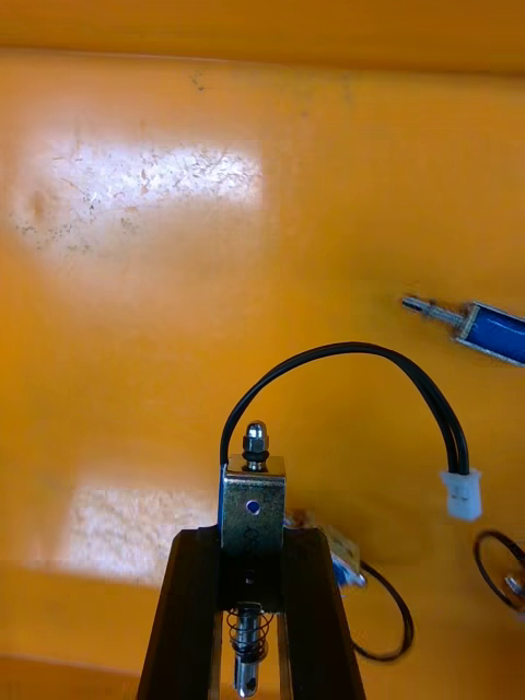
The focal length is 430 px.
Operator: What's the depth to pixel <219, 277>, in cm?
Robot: 16.5 cm
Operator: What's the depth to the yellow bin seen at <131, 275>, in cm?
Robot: 16.8 cm
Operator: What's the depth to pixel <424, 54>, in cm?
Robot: 13.8 cm
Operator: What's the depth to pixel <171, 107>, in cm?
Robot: 15.5 cm
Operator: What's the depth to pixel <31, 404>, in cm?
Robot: 18.2 cm
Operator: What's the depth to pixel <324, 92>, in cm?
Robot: 15.0 cm
